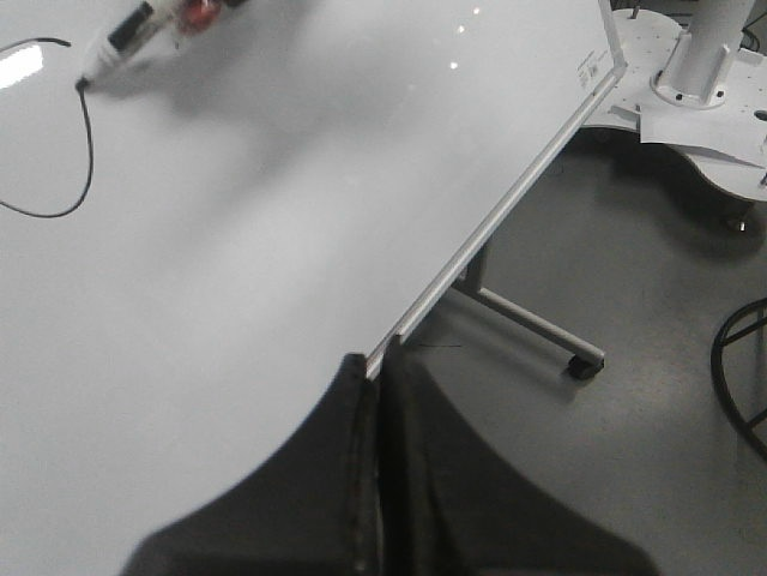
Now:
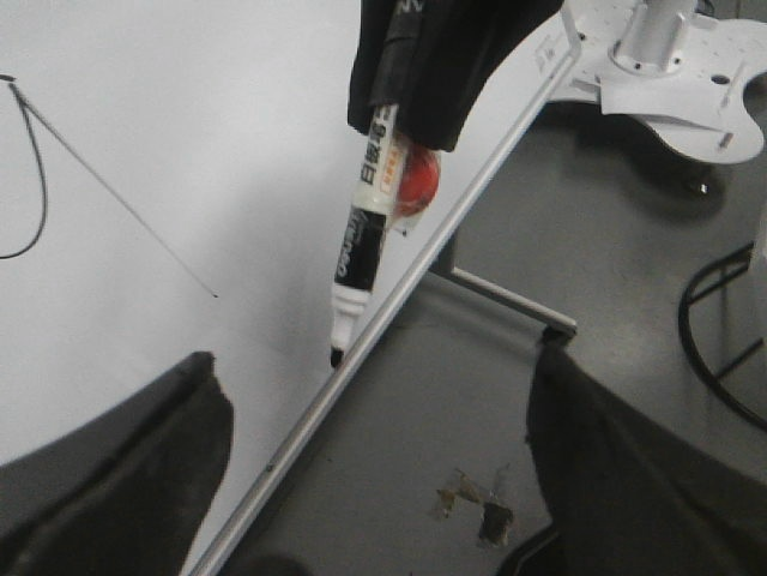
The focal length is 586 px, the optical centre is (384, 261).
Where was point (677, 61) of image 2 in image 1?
[720, 95]
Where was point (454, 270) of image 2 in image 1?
[482, 290]
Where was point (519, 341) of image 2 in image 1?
[544, 369]
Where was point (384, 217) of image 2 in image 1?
moved
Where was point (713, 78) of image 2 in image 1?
[756, 114]
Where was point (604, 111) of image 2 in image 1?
[643, 139]
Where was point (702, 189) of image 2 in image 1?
[741, 227]
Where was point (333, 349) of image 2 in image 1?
moved
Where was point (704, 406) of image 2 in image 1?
[734, 450]
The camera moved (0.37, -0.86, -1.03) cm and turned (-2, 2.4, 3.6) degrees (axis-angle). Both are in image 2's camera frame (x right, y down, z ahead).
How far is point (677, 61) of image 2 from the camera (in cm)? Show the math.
Match in image 1: (720, 95)
Lens distortion: small
With the camera's turn undone = (720, 95) rotated by (2, -2.4, -3.6) degrees = (680, 57)
Disparity in y = 57 - 61 = -4 px, too small to triangulate
Estimated depth ≈ 173.6 cm
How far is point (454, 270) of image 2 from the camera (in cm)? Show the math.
Match in image 1: (482, 290)
Lens distortion: small
With the camera's turn undone = (482, 290) rotated by (2, -2.4, -3.6) degrees = (458, 264)
Disparity in y = 264 - 270 = -6 px, too small to triangulate
Estimated depth ≈ 139.9 cm
